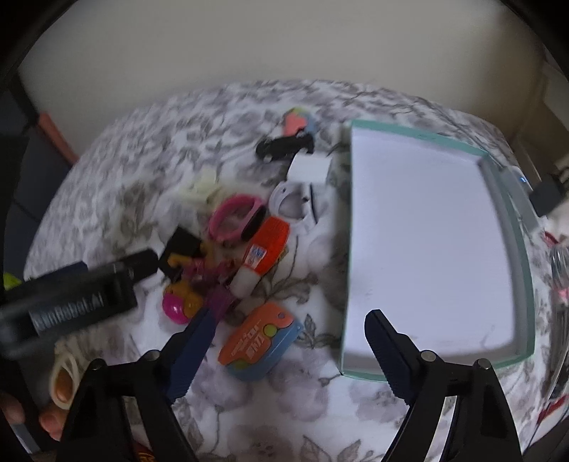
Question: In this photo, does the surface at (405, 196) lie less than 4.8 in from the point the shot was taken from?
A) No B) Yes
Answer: A

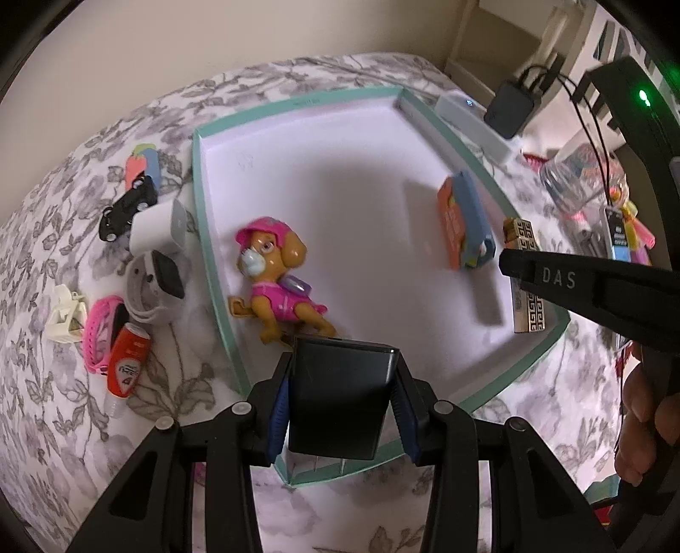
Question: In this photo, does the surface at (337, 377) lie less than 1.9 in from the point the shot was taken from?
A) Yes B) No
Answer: B

